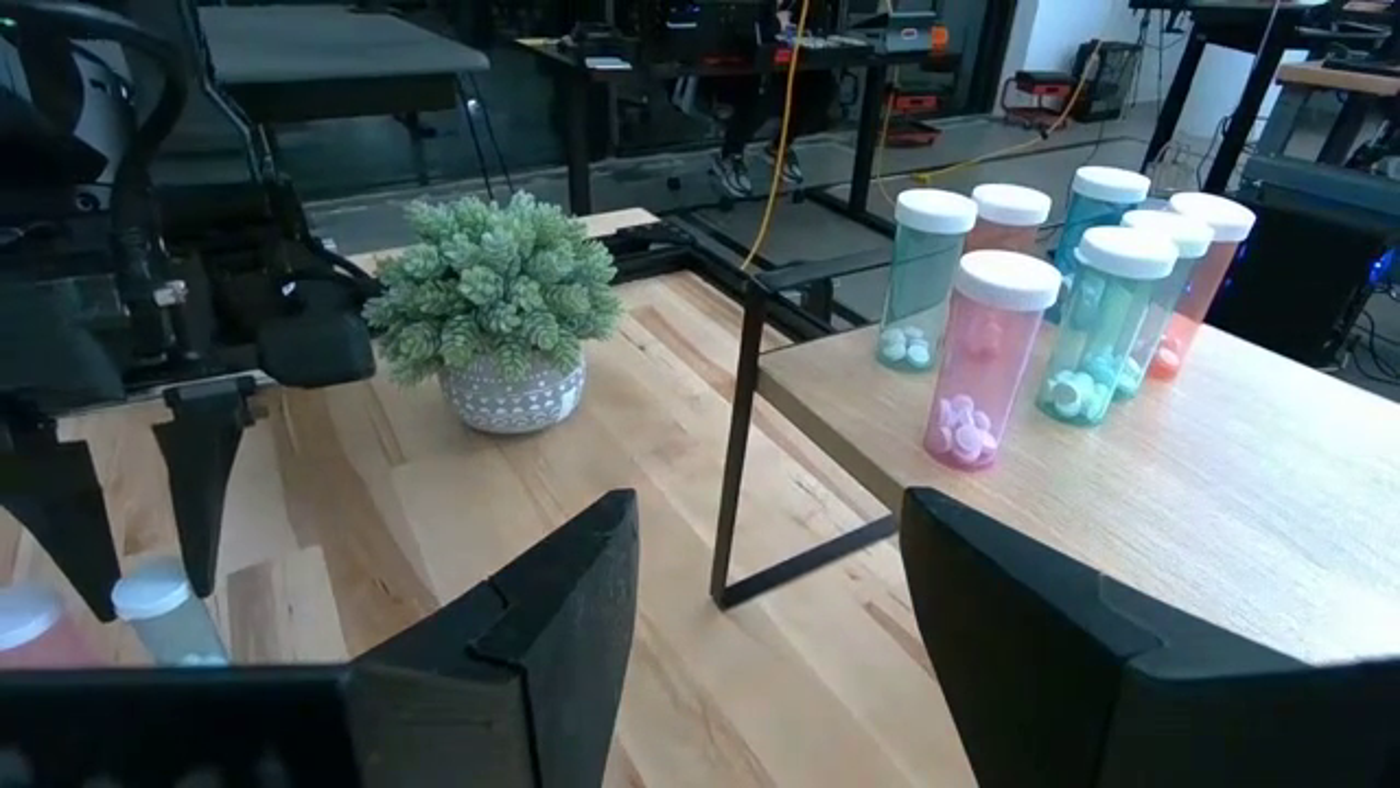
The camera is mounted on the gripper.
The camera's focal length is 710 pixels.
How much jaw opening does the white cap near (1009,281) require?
2.5 cm.
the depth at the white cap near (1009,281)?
18.1 cm.
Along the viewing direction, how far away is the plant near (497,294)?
38.9 cm.
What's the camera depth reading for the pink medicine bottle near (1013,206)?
24.4 cm.
